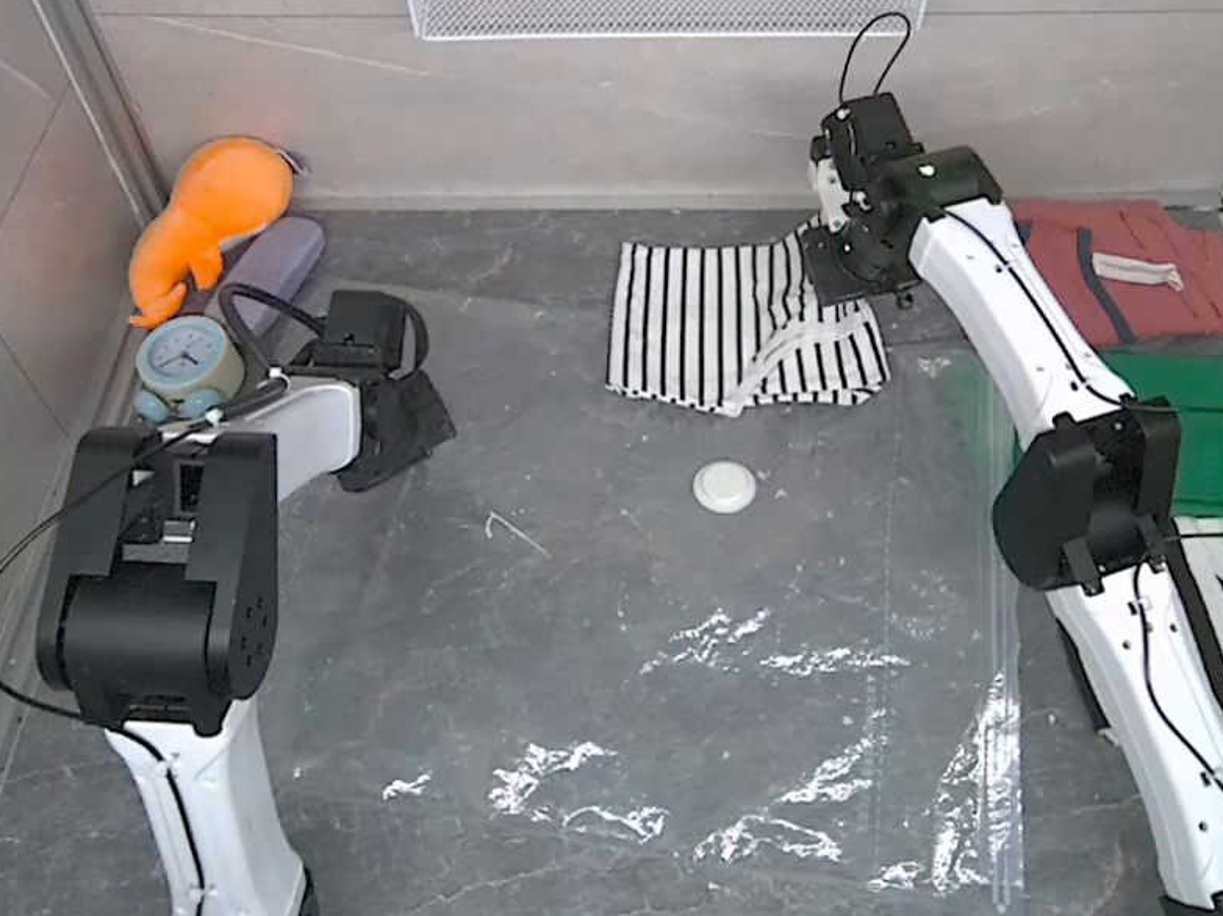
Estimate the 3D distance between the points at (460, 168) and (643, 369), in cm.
34.0
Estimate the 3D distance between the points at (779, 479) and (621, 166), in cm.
40.3
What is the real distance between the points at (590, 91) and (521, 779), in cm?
65.1
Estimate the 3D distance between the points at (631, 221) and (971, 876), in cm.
70.0
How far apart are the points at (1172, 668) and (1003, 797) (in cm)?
17.2
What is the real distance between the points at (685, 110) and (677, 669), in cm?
56.5
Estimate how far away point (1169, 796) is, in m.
0.682
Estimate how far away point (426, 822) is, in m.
0.833
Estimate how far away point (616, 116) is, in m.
1.181
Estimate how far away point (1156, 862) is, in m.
0.705
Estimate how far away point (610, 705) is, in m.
0.889
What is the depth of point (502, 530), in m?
0.985
